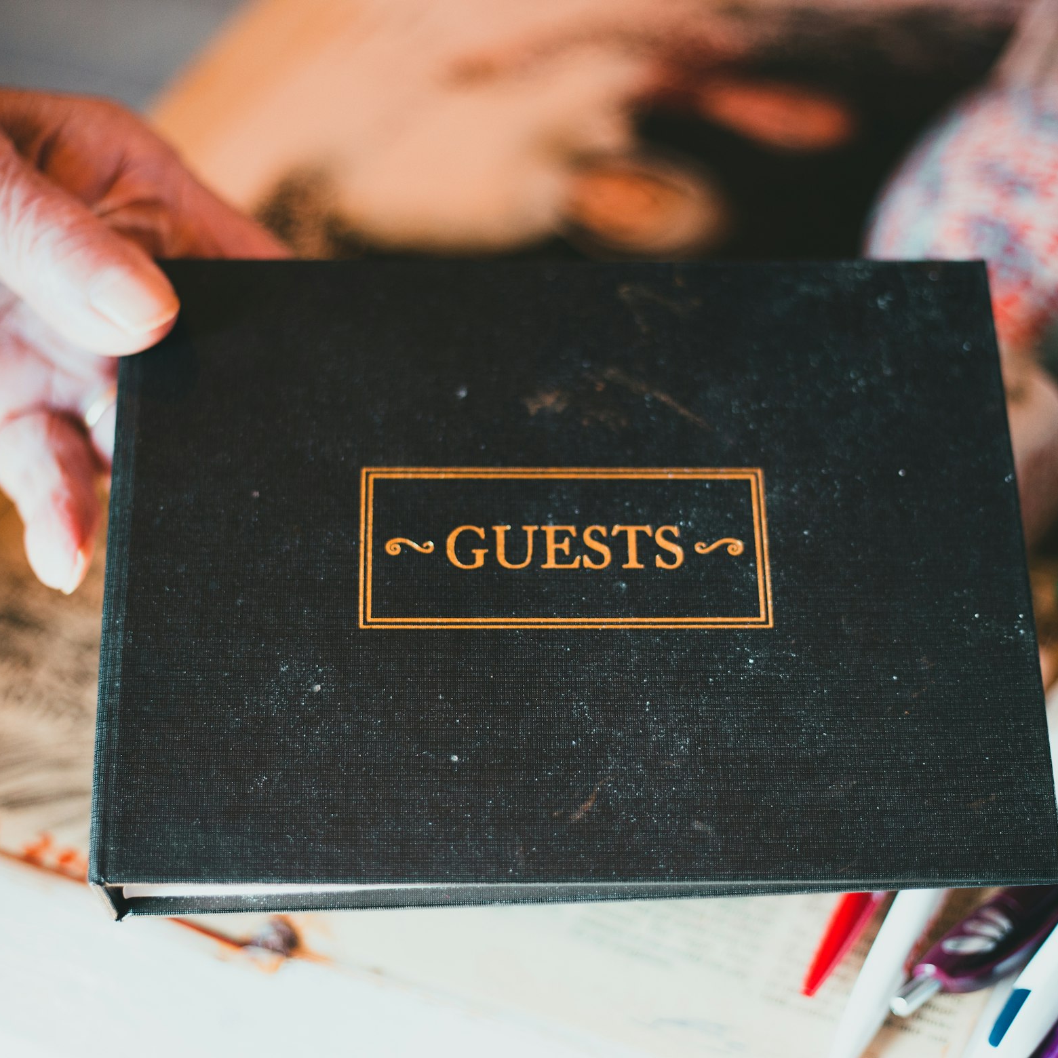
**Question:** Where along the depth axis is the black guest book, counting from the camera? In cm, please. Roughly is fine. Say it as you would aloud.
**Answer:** Thirty centimetres.

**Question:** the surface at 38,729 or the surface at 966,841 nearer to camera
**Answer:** The surface at 966,841.

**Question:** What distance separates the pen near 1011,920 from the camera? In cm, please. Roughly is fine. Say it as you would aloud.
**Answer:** Thirty-two centimetres.

